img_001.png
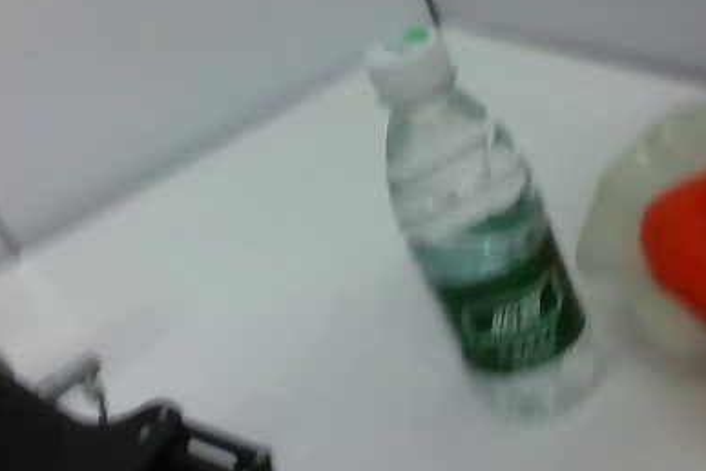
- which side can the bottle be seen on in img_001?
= right
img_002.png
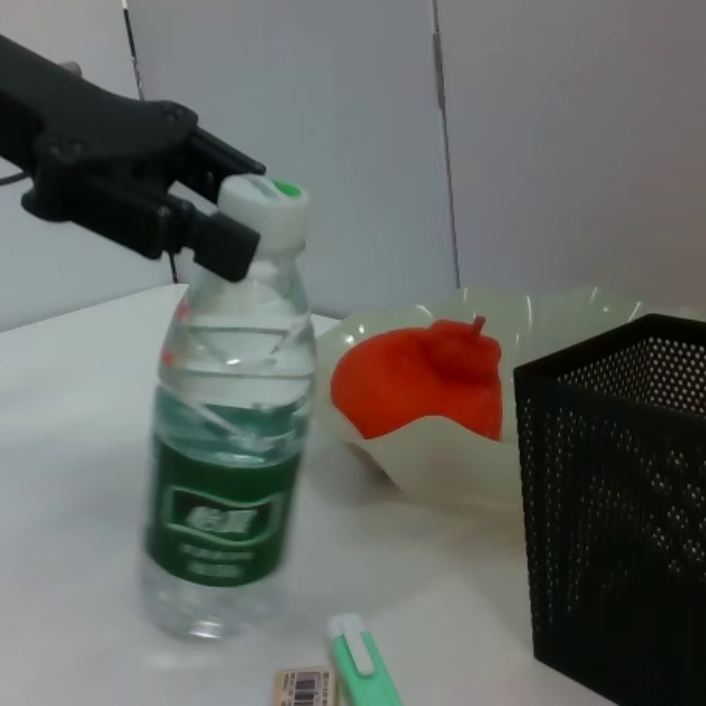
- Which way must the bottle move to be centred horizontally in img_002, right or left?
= right
